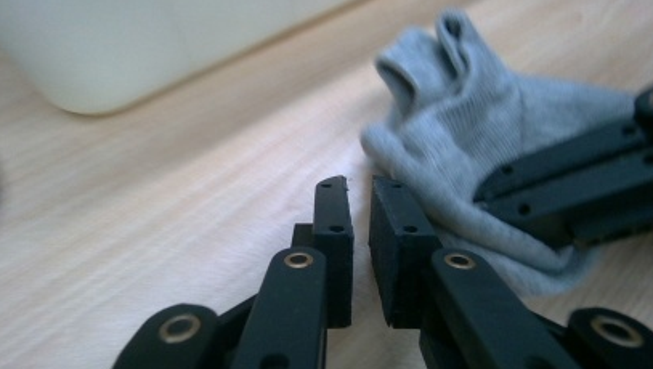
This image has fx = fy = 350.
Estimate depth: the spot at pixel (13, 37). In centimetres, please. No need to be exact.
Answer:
11 centimetres
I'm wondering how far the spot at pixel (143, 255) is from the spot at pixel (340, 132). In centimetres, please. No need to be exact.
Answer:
9 centimetres
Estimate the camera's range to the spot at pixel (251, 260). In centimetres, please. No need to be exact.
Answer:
11 centimetres
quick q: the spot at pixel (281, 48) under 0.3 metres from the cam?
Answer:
yes
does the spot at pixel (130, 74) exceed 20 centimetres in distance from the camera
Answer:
no
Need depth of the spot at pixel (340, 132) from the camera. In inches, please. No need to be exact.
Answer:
6 inches
